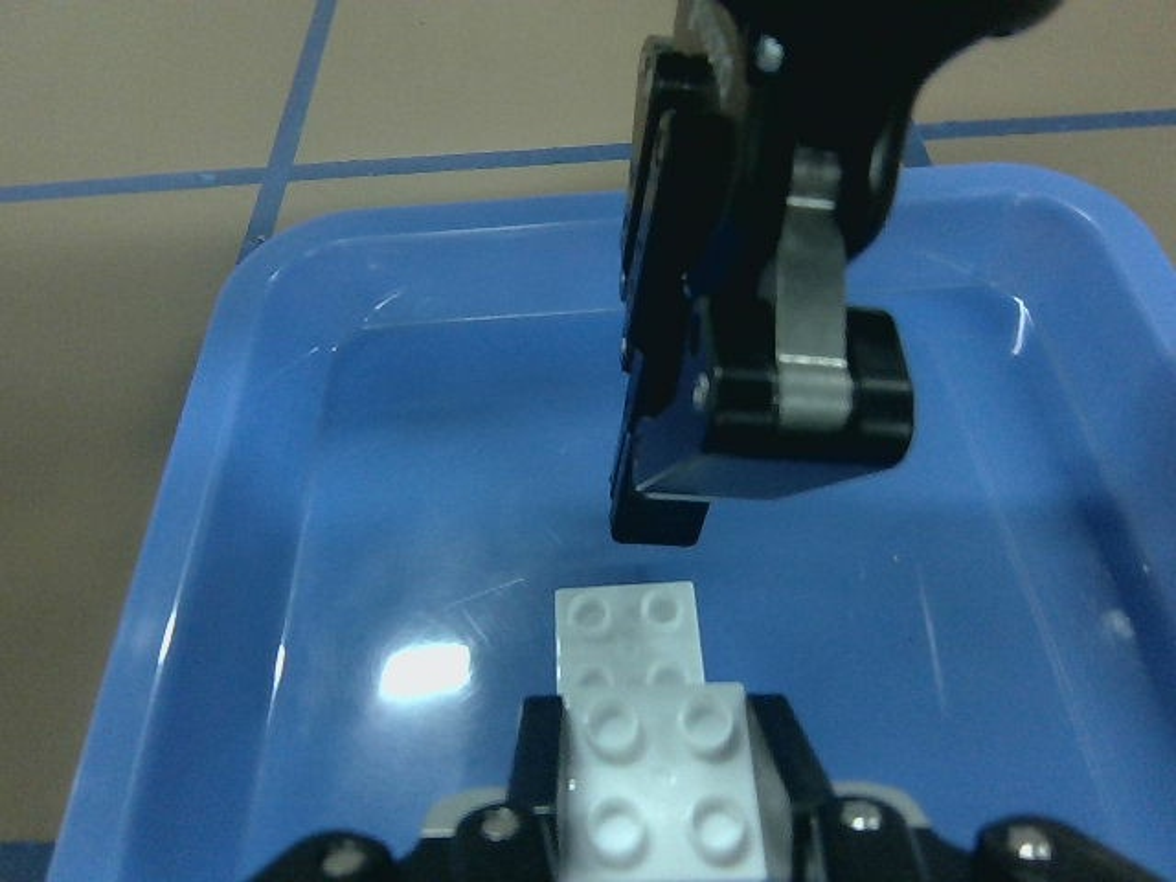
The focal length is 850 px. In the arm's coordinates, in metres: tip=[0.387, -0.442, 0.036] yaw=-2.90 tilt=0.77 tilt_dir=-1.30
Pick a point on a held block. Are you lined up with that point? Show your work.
Held block: pixel (662, 763)
Spot straight below the gripper: (654, 748)
Gap right in the image ≈ 0.000 m
Gap up in the image ≈ -0.008 m
Image right, in the arm's axes = (cos(yaw), sin(yaw)) = (cos(-2.90), sin(-2.90)) = (-0.971, -0.239)
Image up, in the arm's axes = (-sin(yaw), cos(yaw)) = (0.239, -0.971)
Move = gap right · image right + gap up · image up = 0.000 · (-0.971, -0.239) + (-0.008) · (0.239, -0.971) = (-0.002, 0.008) m
New position = tip + move = (0.387, -0.442) + (-0.002, 0.008) = (0.385, -0.434) m
Distance to move = √((-0.002)² + 0.008²) = 0.008 m
Lined up (within 0.02 m)? 0.008 < 0.02, so yes
